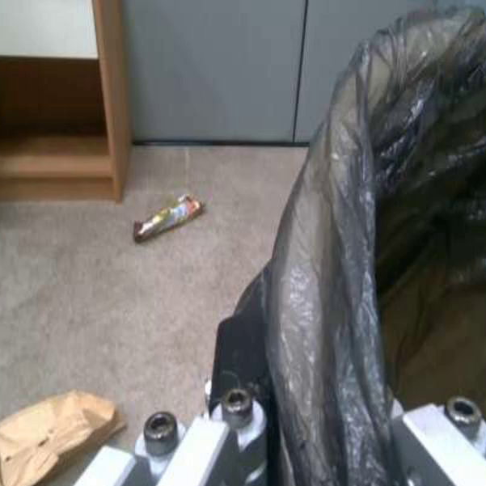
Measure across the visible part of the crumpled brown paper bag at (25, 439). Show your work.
Physical size ≈ 9.0 cm
Edges: (9, 415), (49, 475)
Size in the image = √((49 - 9)² + (475 - 415)²) = 72 px
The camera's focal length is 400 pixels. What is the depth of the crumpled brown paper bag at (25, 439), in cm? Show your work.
Depth = focal length · physical size / size in the image = 400 · 9.0 / 72 = 50.0 cm
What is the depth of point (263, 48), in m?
1.167
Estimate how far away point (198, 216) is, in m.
1.001
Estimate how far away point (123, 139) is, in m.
1.070
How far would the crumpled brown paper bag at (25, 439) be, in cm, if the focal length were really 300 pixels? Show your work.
Depth = focal length · physical size / size in the image = 300 · 9.0 / 72 = 37.5 cm
